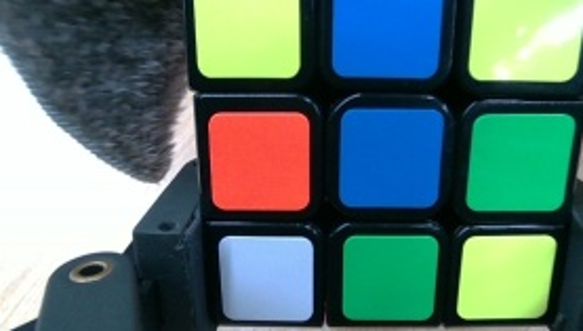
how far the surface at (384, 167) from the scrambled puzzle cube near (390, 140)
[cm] ~0.5 centimetres
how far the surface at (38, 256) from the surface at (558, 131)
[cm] ~19.1 centimetres
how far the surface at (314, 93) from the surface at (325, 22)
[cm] ~1.1 centimetres
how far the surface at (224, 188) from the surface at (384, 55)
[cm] ~3.4 centimetres
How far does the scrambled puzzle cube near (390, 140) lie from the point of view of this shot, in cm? ~7.4 centimetres
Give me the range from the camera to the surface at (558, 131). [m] ~0.071 metres
